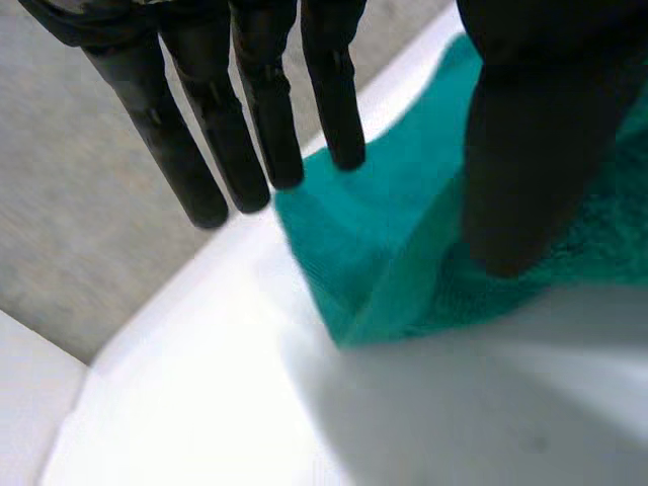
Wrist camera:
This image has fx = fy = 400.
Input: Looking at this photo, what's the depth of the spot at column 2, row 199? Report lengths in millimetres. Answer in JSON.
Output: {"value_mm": 544}
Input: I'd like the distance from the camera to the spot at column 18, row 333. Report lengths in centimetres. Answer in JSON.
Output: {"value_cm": 54.3}
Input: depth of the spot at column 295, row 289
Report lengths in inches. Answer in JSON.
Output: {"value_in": 12.2}
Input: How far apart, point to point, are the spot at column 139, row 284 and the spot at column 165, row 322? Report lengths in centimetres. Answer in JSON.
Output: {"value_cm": 18.3}
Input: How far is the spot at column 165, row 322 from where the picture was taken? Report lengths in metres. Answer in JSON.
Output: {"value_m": 0.484}
